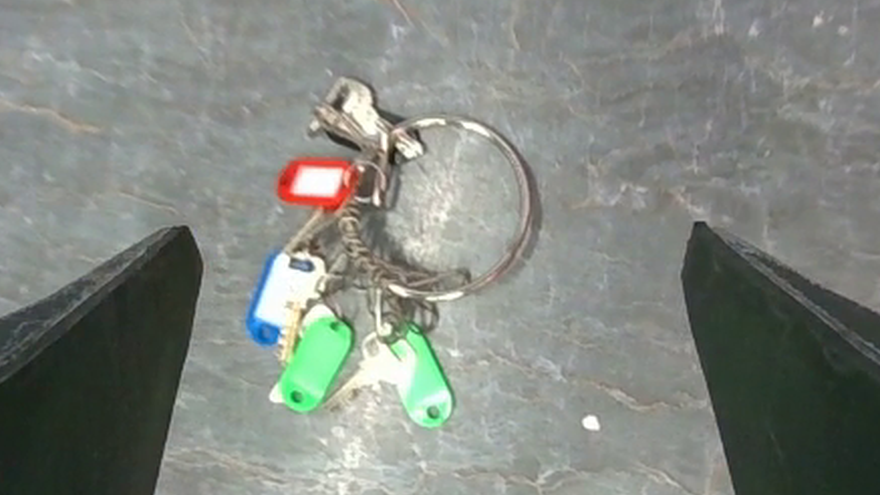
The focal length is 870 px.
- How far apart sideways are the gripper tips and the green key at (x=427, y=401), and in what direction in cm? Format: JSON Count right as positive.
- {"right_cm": -0.8}
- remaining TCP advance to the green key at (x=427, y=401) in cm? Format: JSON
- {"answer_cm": 7.6}
